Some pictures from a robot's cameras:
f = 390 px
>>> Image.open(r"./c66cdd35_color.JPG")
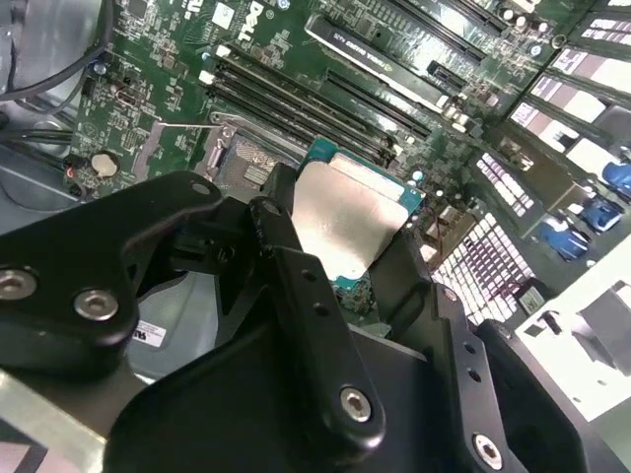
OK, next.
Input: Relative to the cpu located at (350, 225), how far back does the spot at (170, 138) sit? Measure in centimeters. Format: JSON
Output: {"estimate_cm": 16}
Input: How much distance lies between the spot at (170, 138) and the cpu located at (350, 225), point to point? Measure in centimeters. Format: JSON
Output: {"estimate_cm": 22}
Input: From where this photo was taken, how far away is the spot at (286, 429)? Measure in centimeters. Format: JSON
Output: {"estimate_cm": 6}
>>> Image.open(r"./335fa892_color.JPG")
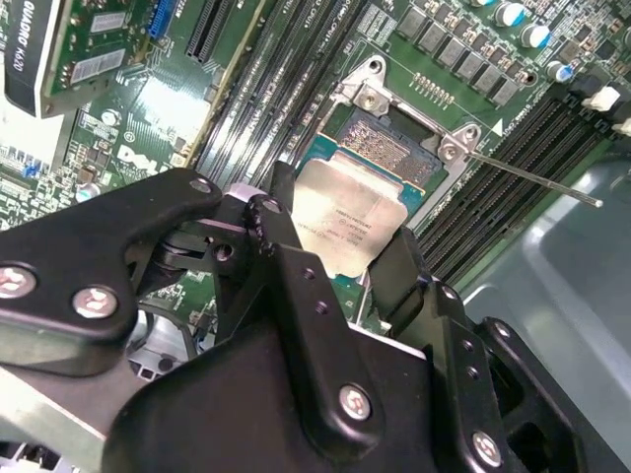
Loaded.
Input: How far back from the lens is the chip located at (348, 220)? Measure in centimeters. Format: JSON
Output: {"estimate_cm": 14}
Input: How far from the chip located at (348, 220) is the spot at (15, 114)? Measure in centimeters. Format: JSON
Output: {"estimate_cm": 16}
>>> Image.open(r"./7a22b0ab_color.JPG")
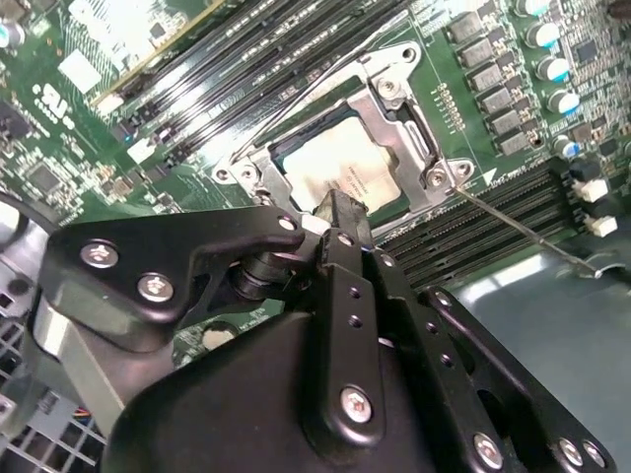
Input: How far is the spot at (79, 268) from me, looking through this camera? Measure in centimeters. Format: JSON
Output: {"estimate_cm": 6}
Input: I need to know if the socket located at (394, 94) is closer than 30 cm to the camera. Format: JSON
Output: {"estimate": true}
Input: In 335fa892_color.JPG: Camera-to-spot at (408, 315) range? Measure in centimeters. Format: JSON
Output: {"estimate_cm": 12}
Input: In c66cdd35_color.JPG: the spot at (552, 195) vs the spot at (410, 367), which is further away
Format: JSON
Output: {"estimate": "spot at (552, 195)"}
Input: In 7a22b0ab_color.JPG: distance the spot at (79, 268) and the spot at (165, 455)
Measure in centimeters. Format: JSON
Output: {"estimate_cm": 3}
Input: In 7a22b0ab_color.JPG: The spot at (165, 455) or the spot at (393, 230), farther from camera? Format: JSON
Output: {"estimate": "spot at (393, 230)"}
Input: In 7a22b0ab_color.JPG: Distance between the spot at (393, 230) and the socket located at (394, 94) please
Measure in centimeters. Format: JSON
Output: {"estimate_cm": 7}
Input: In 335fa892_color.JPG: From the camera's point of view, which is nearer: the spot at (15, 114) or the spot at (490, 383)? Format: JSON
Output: {"estimate": "spot at (490, 383)"}
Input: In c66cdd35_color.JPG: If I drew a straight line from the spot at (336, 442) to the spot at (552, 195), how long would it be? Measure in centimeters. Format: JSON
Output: {"estimate_cm": 21}
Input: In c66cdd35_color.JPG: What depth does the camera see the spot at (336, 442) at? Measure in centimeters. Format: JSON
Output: {"estimate_cm": 6}
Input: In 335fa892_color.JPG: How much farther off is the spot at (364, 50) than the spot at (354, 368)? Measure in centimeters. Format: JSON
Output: {"estimate_cm": 10}
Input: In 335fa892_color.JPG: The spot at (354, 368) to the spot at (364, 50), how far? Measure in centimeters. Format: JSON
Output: {"estimate_cm": 15}
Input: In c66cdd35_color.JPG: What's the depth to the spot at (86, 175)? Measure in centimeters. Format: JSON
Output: {"estimate_cm": 33}
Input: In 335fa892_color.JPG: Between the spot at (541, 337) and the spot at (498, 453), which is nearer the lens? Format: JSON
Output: {"estimate": "spot at (498, 453)"}
